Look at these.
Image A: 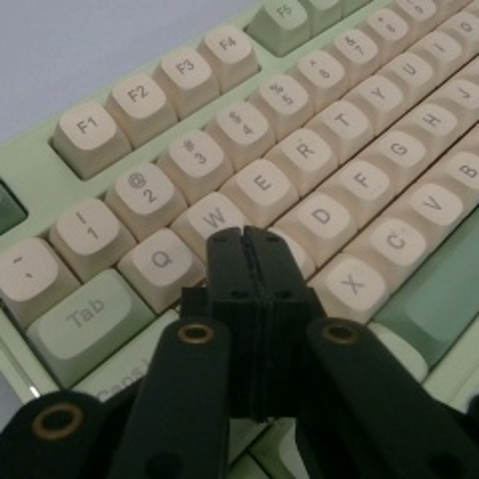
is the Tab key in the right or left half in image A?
left

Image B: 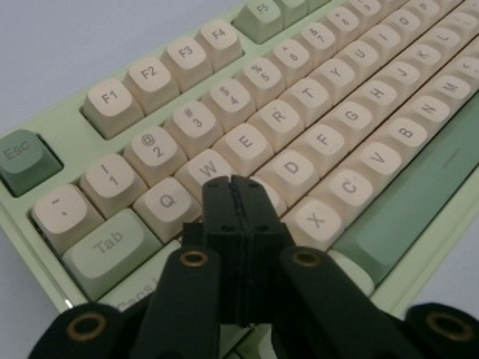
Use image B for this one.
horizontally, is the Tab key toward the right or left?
left

